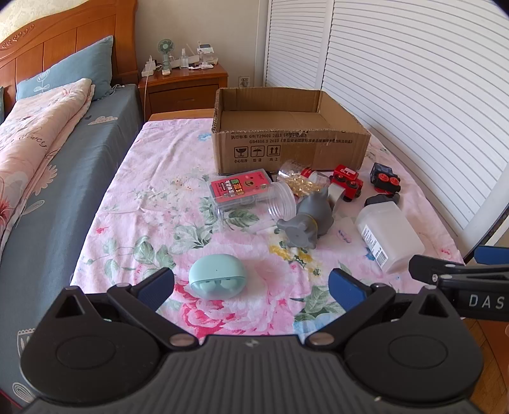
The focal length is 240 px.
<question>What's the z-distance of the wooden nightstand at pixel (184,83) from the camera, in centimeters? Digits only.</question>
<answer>105.7</answer>
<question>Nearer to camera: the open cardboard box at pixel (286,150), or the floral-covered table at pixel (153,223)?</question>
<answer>floral-covered table</answer>
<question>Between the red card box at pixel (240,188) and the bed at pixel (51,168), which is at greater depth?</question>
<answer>bed</answer>
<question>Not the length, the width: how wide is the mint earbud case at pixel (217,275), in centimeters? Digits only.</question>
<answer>5.9</answer>
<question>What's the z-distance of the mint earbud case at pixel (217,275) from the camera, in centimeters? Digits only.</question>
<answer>22.5</answer>
